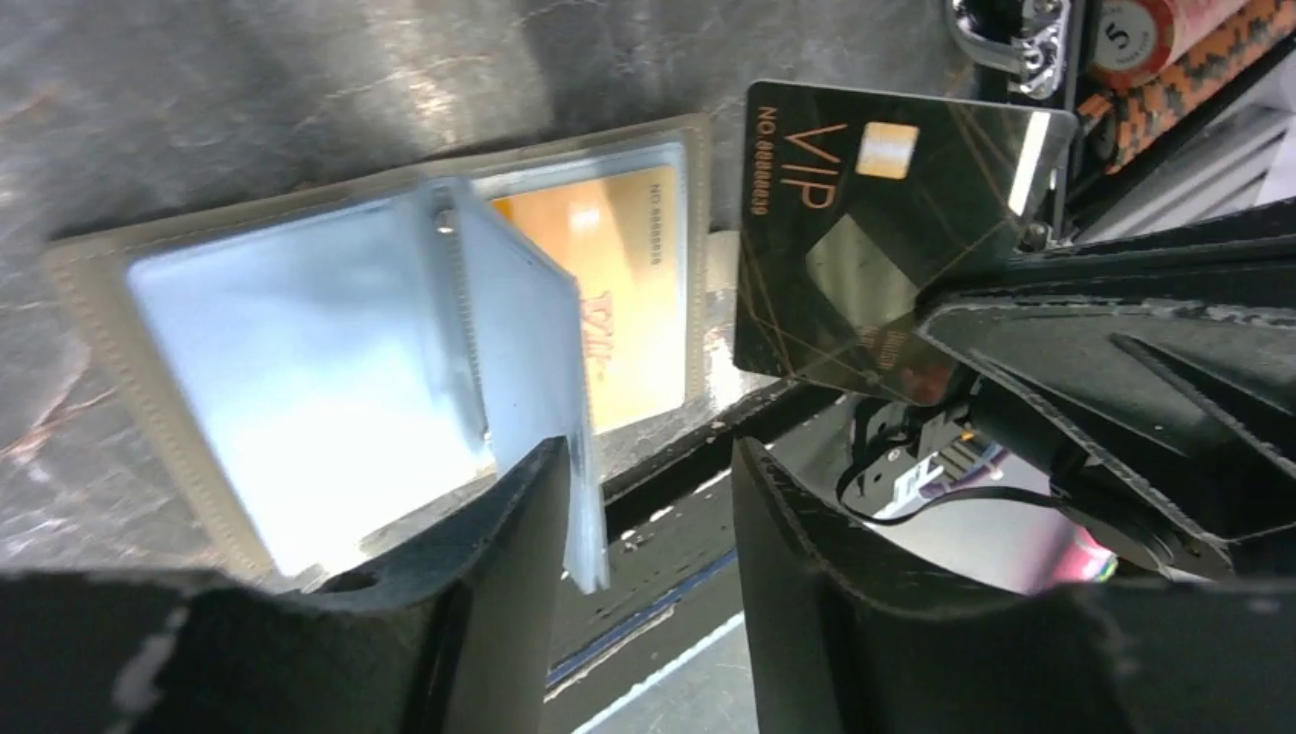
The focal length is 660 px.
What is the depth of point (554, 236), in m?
0.191
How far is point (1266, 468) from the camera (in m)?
0.134
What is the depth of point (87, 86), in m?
0.123
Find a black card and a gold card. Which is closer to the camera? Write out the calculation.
Black card: pixel (893, 179), depth ≈ 12.3 cm
Gold card: pixel (601, 222), depth ≈ 19.7 cm
Depths: 12.3 < 19.7
Closer to the camera: black card
